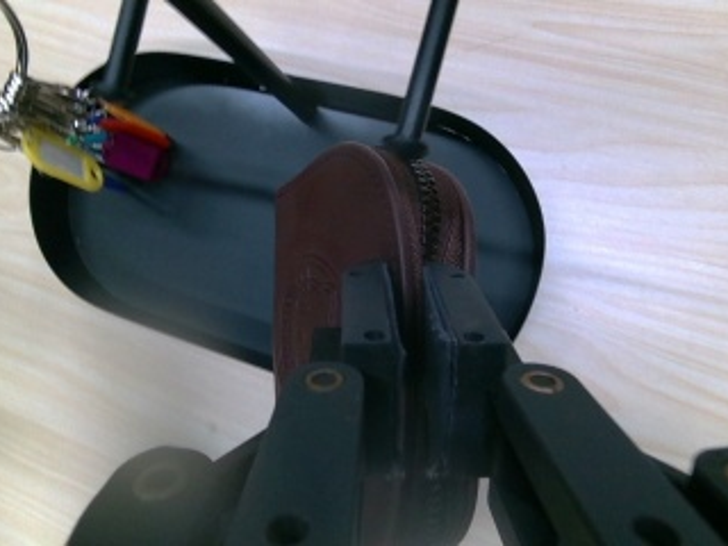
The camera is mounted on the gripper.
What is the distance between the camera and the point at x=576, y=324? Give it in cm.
approx. 25.4 cm
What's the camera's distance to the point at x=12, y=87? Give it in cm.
approx. 21.2 cm
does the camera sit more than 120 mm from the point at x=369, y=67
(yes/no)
yes
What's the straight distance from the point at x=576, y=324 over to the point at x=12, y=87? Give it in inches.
approx. 11.3 in
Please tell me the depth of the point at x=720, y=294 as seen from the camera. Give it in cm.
approx. 24.1 cm
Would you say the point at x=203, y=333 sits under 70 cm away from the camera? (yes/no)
yes
